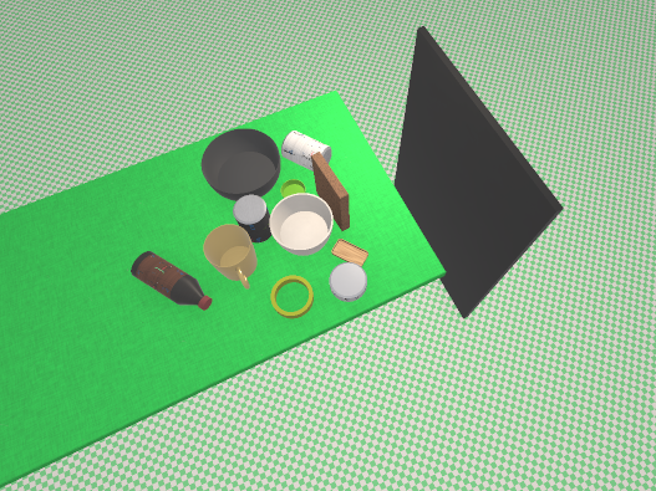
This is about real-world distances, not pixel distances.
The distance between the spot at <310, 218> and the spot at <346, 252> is 12.8 centimeters.
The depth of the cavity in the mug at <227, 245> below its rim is 10.2 centimeters.
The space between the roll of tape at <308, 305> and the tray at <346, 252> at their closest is 9.1 centimeters.
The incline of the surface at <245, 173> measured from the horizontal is 0°.
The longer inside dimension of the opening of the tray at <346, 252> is 7.7 centimeters.
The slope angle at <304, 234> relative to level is 0°.
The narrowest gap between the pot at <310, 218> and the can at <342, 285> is 5.7 centimeters.
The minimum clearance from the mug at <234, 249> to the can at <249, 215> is 0.9 centimeters.
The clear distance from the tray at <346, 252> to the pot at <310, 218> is 1.9 centimeters.
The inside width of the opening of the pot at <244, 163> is 18.4 centimeters.
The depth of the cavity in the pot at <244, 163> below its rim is 7.0 centimeters.
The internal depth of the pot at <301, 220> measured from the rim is 6.2 centimeters.
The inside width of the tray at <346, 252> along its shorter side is 4.0 centimeters.
